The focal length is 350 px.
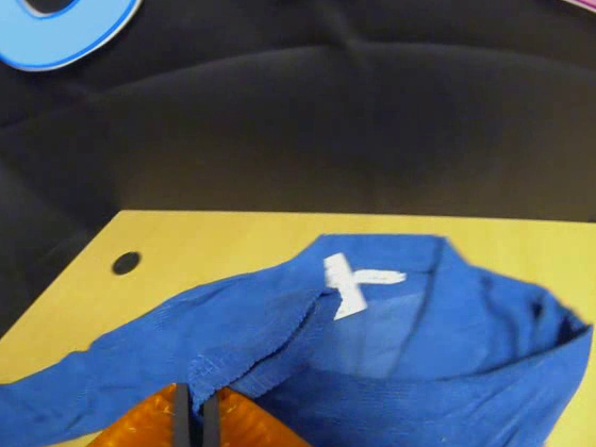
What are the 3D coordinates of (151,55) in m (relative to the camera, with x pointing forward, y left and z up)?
(0.321, 0.149, 0.223)

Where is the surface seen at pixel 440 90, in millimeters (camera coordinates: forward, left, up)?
(304, -157, 148)

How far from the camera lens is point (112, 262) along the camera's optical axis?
1.615ft

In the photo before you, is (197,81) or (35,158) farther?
(35,158)

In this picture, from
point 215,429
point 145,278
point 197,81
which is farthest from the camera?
point 145,278

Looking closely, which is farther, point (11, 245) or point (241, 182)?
point (11, 245)

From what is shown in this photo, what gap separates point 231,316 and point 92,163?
387 mm

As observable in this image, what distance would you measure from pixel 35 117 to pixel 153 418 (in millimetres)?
562

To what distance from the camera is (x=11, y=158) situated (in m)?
0.500

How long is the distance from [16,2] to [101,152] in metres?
0.314

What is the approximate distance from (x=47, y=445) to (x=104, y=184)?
501 millimetres

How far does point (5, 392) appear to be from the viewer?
0.267 metres

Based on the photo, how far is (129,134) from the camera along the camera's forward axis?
0.430m

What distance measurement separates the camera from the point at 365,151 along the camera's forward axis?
0.394 metres

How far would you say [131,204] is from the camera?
1.912 feet

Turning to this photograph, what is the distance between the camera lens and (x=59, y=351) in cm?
34.2

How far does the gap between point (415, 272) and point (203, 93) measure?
13.14 inches

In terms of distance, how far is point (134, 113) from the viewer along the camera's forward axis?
39.6 cm

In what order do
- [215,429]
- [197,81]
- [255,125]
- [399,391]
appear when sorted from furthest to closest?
[255,125]
[197,81]
[399,391]
[215,429]

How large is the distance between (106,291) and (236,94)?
0.366 meters

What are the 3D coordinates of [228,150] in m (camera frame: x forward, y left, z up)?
(0.435, 0.088, 0.110)

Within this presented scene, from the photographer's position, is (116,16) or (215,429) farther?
(116,16)

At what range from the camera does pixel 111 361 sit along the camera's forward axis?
1.054 feet
